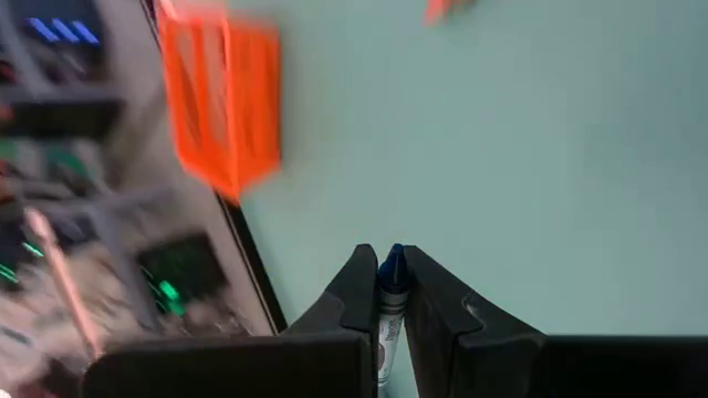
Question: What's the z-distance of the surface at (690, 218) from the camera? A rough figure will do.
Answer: Estimated at 0.16 m.

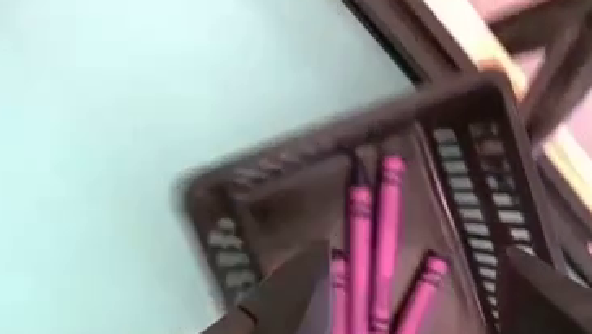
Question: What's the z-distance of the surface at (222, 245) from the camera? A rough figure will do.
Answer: Estimated at 0.18 m.

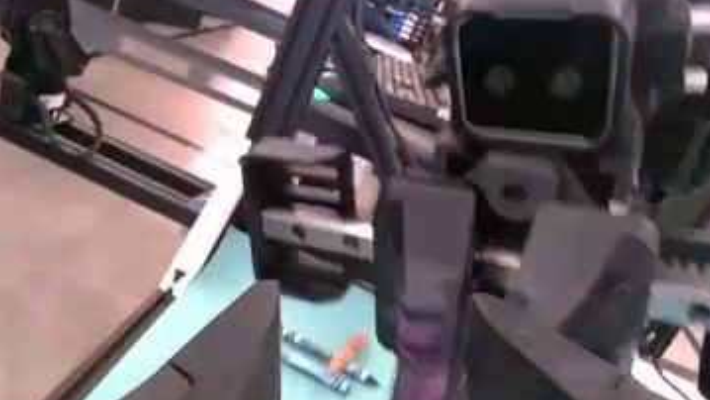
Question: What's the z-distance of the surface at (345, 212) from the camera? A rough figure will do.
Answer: Estimated at 0.22 m.

